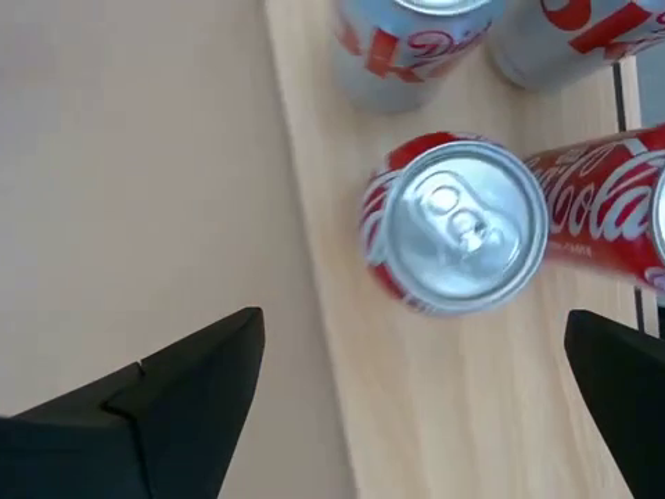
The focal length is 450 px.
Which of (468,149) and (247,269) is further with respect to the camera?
(247,269)

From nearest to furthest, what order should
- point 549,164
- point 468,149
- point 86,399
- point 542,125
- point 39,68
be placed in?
point 86,399 < point 468,149 < point 549,164 < point 542,125 < point 39,68

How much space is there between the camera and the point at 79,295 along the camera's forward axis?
0.309 metres

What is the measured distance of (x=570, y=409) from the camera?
27.1 cm

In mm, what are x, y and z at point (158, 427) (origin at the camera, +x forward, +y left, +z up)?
(67, 25, -25)

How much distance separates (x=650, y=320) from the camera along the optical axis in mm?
281

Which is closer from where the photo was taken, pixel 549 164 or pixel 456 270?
pixel 456 270

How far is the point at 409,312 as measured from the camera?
26.5 cm

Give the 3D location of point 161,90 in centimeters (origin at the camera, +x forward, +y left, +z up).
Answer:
(30.0, 10.9, 10.2)

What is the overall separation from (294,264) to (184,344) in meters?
0.224

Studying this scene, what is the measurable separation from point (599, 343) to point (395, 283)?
69 mm

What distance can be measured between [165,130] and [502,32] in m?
0.213

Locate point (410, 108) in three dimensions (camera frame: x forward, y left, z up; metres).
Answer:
(0.244, -0.043, 0.077)

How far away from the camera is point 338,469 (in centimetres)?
31.9

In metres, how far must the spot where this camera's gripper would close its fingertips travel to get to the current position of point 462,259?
0.043

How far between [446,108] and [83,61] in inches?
9.01

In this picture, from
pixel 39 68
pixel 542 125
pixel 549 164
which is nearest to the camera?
pixel 549 164

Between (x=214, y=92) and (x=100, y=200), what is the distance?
101 mm

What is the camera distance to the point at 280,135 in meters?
0.303

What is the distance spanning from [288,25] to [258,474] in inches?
11.44

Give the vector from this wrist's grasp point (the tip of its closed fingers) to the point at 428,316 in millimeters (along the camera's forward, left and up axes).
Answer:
(160, -37, -22)

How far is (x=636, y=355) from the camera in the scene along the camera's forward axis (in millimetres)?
76

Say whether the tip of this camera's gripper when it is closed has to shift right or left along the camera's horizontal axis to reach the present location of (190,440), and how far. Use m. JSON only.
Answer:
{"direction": "left", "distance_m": 0.045}

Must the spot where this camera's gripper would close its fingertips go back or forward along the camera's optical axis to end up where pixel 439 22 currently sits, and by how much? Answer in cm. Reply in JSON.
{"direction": "forward", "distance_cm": 3.0}

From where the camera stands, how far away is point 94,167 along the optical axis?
11.93 inches

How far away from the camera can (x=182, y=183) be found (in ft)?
0.999

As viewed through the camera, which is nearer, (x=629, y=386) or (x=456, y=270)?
(x=629, y=386)
